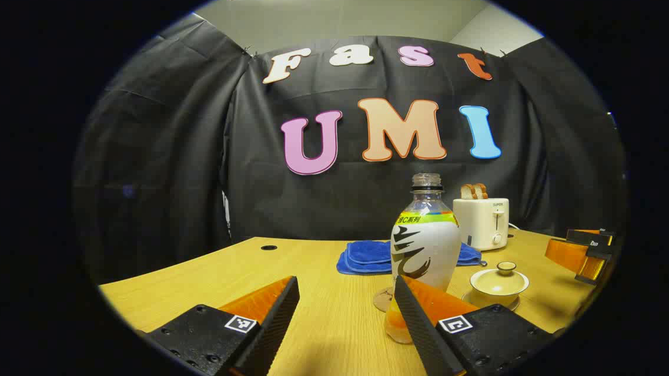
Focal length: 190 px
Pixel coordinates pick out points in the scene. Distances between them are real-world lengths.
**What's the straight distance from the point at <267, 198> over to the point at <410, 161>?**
approximately 55.6 cm

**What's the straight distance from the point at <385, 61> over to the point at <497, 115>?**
approximately 61.0 cm

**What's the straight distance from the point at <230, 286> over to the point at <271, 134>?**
approximately 64.1 cm

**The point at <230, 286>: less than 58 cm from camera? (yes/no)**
yes

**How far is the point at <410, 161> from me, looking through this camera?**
approximately 63.5 cm

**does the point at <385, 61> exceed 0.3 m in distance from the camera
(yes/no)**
yes

